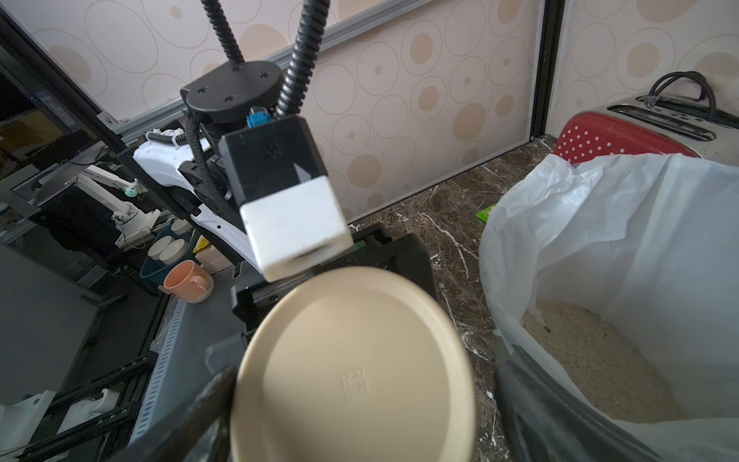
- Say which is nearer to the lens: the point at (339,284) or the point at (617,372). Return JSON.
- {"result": "point at (339,284)"}
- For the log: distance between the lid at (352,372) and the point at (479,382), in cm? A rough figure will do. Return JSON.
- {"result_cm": 44}
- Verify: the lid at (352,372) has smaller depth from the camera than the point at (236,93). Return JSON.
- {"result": true}
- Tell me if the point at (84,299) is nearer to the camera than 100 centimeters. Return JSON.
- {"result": false}
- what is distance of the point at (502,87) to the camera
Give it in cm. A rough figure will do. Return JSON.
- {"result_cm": 72}
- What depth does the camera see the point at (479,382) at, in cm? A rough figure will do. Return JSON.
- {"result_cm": 43}
